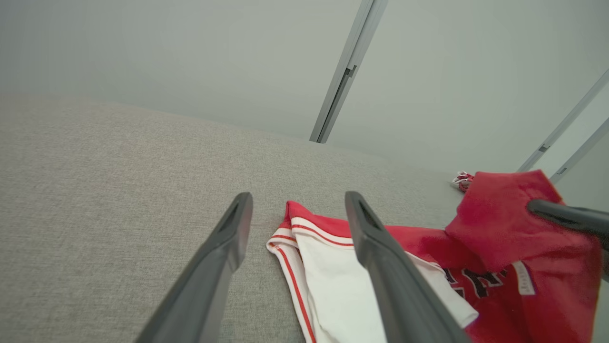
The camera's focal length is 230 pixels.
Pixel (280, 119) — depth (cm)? ~71.1 cm
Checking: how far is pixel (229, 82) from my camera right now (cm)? ~61.8 cm
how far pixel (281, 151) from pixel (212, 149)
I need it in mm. ~106 mm
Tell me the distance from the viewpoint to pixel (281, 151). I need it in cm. ~38.0 cm
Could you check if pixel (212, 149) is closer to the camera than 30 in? yep
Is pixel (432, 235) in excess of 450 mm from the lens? nope
